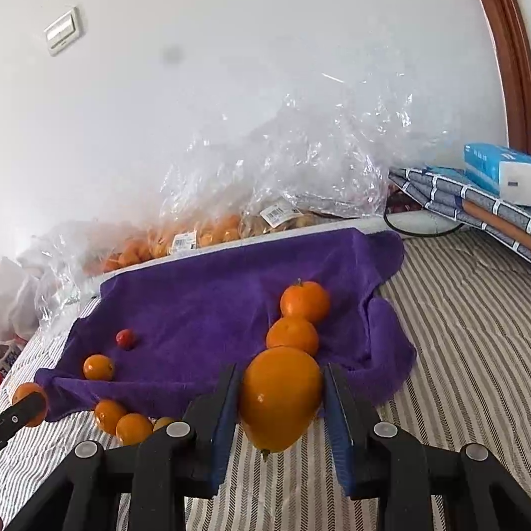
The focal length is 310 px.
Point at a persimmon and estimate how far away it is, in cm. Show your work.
Position in the image: (307, 301)
Endpoints: (282, 294), (329, 306)
Size in pixels = √((329 - 282)² + (306 - 294)²) = 49 px
True size ≈ 4.2 cm
Depth = focal length × true size / size in pixels = 310 × 4.2 / 49 = 26.6 cm
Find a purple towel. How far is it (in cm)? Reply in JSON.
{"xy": [199, 314], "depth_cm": 33.2}
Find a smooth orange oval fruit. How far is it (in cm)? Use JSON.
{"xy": [282, 382], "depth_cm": 10.4}
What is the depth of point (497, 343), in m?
0.20
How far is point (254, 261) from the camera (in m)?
0.37
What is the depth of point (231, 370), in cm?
10.6
